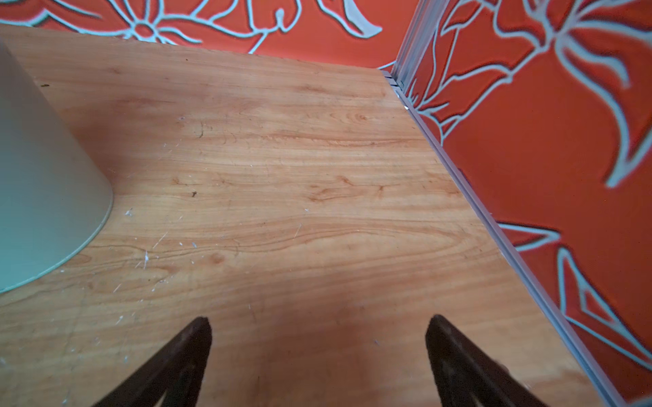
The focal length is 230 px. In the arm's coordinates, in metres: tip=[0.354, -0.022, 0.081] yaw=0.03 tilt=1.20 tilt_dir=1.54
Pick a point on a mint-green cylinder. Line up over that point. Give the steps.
Mint-green cylinder: pixel (55, 190)
Spot straight below the gripper: (303, 358)
Error right in the picture ≈ -0.156 m
Error up in the picture ≈ 0.066 m
Picture right, in the arm's axes = (cos(yaw), sin(yaw)) = (cos(0.03), sin(0.03)) = (1.000, 0.030)
Picture up, in the arm's axes = (-sin(yaw), cos(yaw)) = (-0.030, 1.000)
Move = error right · picture right + error up · picture up = -0.156 · (1.000, 0.030) + 0.066 · (-0.030, 1.000) = (-0.158, 0.061) m
Goal = tip + move = (0.354, -0.022) + (-0.158, 0.061) = (0.196, 0.039) m
Distance to move = √((-0.158)² + 0.061²) = 0.169 m
Lined up before the move (within 0.02 m)? 0.169 ≥ 0.02, so no
